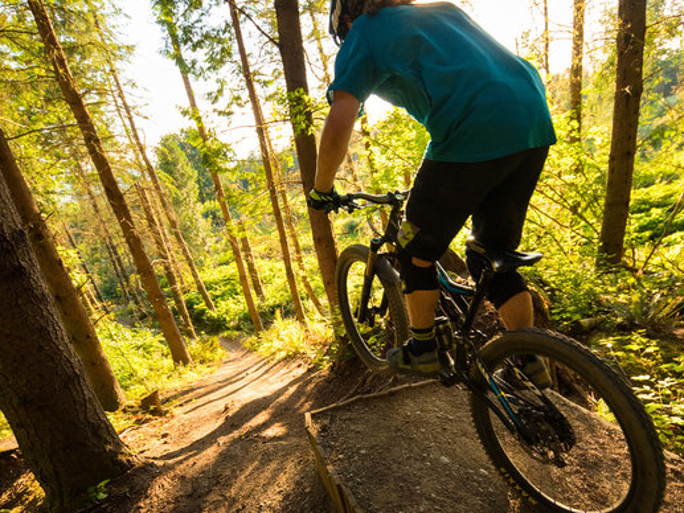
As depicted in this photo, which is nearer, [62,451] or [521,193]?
[521,193]

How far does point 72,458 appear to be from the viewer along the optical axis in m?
2.68

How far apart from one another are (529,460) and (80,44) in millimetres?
10071

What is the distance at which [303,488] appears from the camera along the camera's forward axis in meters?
2.64

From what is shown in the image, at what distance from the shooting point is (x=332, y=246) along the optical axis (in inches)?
199

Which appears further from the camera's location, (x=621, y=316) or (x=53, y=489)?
(x=621, y=316)

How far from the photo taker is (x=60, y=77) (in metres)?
6.09

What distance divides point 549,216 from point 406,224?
6216 mm

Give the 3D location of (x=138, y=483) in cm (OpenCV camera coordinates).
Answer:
(-177, 197, 284)

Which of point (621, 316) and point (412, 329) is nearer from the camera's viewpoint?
point (412, 329)

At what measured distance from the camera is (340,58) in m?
1.97

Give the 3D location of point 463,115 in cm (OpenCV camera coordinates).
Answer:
(57, -66, 177)

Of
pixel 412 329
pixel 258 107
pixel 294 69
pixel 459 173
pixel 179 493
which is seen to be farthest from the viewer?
pixel 258 107

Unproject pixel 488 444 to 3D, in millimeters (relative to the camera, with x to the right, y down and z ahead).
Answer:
(905, 1185, 2171)

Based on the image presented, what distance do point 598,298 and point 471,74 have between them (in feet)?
16.0

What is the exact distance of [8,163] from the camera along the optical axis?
185 inches

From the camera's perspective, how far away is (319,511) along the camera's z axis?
2375 mm

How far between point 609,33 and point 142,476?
8463 millimetres

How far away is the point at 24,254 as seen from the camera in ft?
8.43

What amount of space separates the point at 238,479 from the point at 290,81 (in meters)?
4.45

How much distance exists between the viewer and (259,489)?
9.15 ft

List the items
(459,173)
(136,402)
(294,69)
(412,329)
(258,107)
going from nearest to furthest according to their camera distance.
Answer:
(459,173), (412,329), (294,69), (136,402), (258,107)

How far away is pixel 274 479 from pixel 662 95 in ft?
25.1
